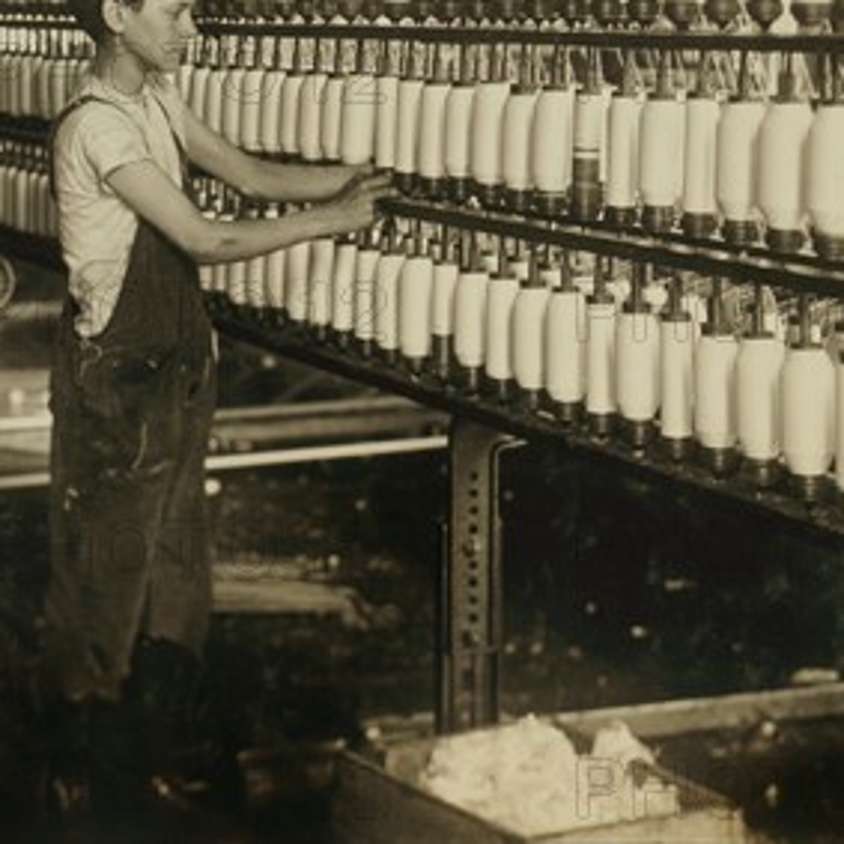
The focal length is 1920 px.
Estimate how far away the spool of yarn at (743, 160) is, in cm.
341.8
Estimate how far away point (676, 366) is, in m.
3.596
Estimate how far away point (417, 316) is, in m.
4.395
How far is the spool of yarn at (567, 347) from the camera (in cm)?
385.9
